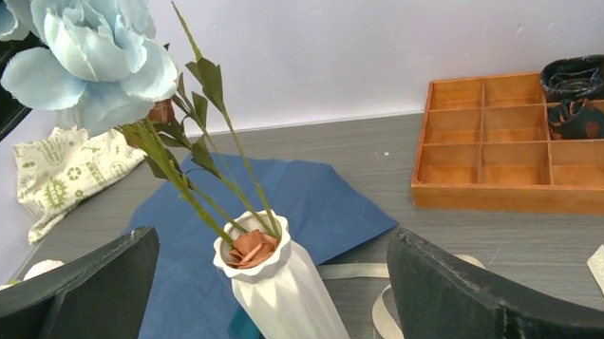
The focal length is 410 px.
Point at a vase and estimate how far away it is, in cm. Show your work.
Pixel: (277, 289)
Edge pixels: (256, 324), (322, 281)
Apparent span = sqrt((322 - 256)**2 + (324 - 281)**2) = 79 px
True span ~ 7.3 cm
Depth = focal length * true span / apparent span = 410 * 7.3 / 79 = 37.9 cm
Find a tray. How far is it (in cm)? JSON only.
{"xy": [493, 165], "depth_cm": 60.8}
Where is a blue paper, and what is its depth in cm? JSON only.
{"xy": [199, 331], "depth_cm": 58.5}
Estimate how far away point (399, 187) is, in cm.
65.1
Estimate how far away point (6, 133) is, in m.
0.21
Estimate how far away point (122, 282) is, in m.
0.12
